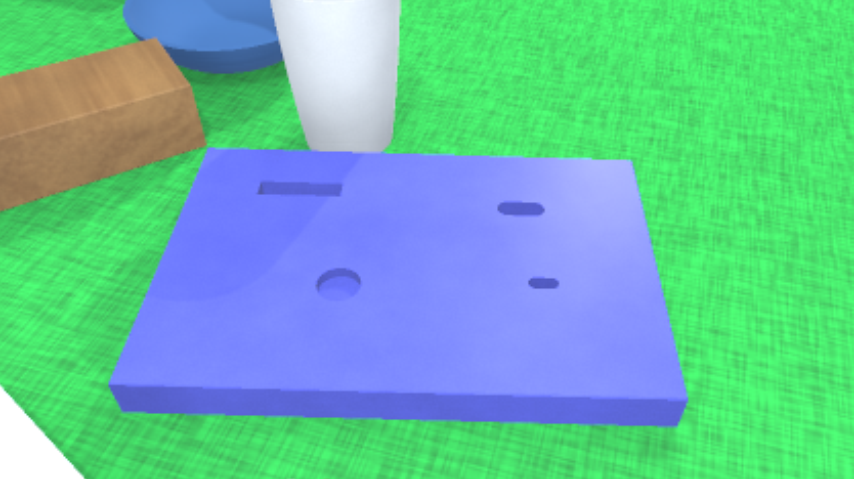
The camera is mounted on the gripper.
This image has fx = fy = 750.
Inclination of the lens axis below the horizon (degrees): 44°
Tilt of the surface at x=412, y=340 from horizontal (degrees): 0°
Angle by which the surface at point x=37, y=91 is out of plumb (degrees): 90°
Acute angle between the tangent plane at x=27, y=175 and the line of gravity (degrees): 0°
